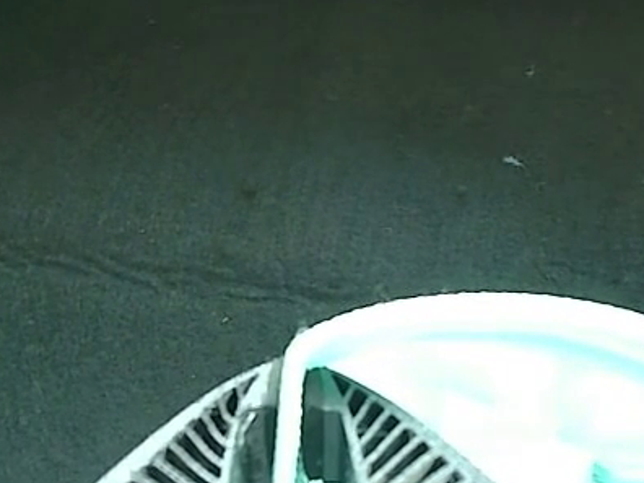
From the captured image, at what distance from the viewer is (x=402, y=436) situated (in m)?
0.109

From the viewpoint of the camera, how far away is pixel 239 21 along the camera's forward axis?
1.419 ft

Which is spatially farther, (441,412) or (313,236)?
(313,236)

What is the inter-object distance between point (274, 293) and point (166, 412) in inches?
2.81

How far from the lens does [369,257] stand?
336mm

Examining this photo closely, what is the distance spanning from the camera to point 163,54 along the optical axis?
1.448 ft

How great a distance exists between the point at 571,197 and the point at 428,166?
0.069 metres

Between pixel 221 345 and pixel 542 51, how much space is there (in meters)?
0.207

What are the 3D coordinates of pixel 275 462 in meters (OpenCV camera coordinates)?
(-0.008, 0.036, 0.120)

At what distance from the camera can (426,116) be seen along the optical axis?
0.361 metres

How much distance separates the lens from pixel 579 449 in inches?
5.80

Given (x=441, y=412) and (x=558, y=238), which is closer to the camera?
(x=441, y=412)

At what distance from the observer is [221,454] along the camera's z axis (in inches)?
4.27

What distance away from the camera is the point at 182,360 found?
346mm

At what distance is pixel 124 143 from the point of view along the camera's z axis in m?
0.420

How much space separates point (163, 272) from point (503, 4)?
21.8 centimetres

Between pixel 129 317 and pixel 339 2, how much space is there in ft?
0.667

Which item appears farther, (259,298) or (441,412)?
(259,298)

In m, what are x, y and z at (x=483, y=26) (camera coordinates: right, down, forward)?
(0.082, -0.108, 0.372)

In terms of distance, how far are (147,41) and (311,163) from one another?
146 mm

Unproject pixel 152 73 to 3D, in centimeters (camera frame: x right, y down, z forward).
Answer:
(-9.6, -9.5, 43.7)
